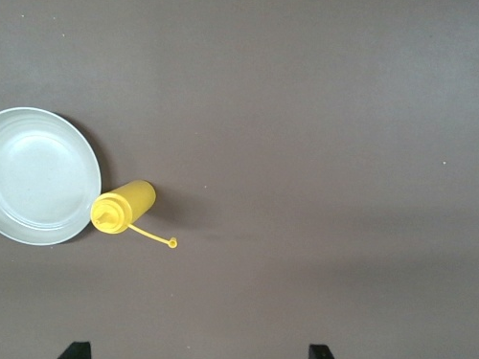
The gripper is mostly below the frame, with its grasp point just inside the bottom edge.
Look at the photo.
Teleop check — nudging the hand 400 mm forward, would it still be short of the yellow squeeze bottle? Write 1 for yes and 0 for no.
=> 0
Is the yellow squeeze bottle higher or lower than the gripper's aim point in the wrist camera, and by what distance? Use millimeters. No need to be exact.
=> 42 mm up
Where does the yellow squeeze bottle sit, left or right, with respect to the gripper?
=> Left
